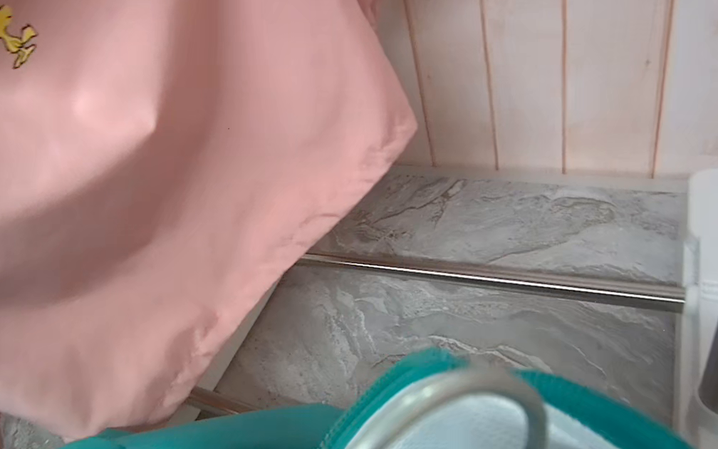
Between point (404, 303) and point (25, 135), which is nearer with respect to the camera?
point (25, 135)

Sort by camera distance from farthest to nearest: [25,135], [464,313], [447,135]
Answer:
[447,135]
[464,313]
[25,135]

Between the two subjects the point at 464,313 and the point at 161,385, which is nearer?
the point at 161,385

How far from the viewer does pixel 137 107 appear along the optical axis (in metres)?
0.260

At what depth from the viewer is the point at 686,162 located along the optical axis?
0.449 metres

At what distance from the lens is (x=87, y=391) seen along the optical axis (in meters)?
0.284

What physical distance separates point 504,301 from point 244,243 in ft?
0.711

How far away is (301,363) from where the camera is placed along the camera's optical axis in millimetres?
419

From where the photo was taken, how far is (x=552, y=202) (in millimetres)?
463

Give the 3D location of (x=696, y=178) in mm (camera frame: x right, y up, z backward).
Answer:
(251, 30, -376)

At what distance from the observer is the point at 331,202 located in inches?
13.95

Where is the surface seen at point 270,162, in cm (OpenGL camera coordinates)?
(-6.4, 3.9, -33.5)

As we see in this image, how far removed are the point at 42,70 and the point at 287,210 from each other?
166mm

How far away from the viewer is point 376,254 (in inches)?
19.13

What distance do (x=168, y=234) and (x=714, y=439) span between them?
13.12 inches

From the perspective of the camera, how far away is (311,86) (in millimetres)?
320

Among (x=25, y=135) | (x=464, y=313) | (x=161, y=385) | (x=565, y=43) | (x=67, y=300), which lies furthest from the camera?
(x=565, y=43)

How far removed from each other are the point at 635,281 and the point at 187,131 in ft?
1.103

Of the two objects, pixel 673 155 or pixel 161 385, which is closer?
pixel 161 385

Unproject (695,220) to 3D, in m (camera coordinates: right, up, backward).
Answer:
(0.234, 0.001, -0.352)

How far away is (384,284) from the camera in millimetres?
453

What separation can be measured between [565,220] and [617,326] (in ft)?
0.362

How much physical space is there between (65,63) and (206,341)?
18.5 cm
